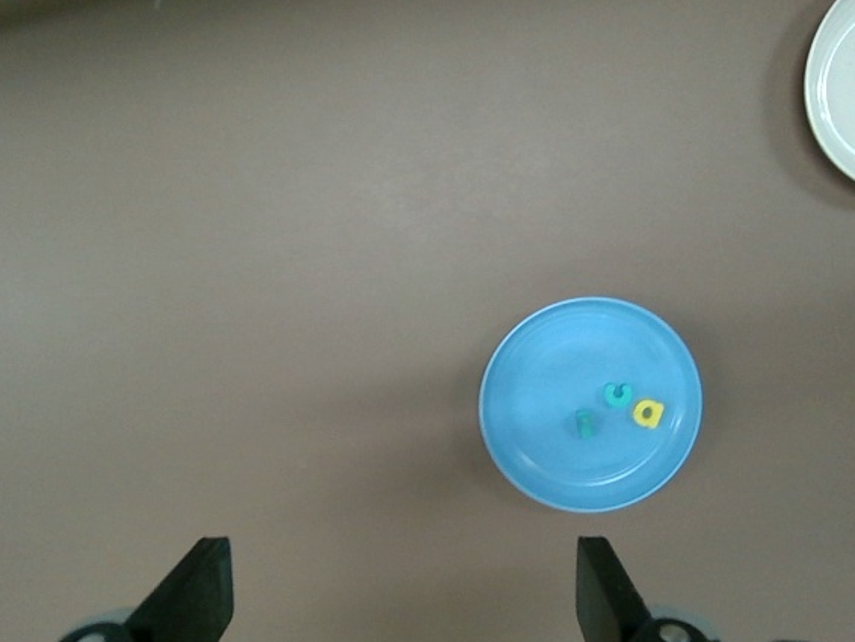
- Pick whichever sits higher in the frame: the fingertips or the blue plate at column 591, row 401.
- the blue plate at column 591, row 401
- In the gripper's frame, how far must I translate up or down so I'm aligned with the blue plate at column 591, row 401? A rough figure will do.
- down by 4 centimeters
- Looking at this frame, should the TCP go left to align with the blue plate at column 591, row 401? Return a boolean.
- false
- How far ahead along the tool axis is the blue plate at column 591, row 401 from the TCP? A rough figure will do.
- 38 centimeters
